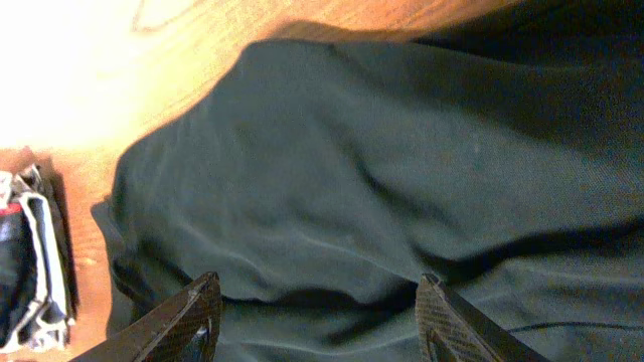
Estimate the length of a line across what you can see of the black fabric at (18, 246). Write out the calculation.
Real span ≈ 16.9 cm
Opposite edges: (18, 205), (18, 322)
Span in pixels = 322 - 205 = 117 px
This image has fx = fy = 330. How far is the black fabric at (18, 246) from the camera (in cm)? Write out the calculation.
Distance from the camera = focal length * real span / span in pixels = 330 * 16.9 / 117 = 47.7 cm
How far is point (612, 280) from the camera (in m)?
0.154
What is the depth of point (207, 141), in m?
0.285
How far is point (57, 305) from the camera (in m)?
0.480
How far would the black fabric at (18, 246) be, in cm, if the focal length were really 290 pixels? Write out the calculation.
Distance from the camera = focal length * real span / span in pixels = 290 * 16.9 / 117 = 41.9 cm
